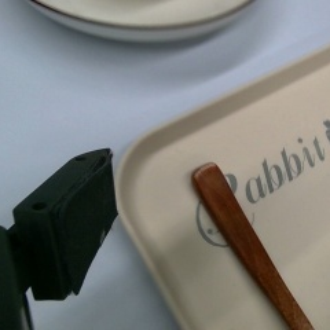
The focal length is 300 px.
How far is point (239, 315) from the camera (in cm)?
13.2
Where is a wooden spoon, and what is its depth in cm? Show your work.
Position in the image: (248, 243)
Endpoints: (238, 259), (261, 245)
Size in the image = √((261 - 238)² + (259 - 245)²) = 27 px
Real size ≈ 1.3 cm
Depth = focal length · real size / size in the image = 300 · 1.3 / 27 = 14.4 cm
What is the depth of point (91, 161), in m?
0.087
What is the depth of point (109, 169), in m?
0.090
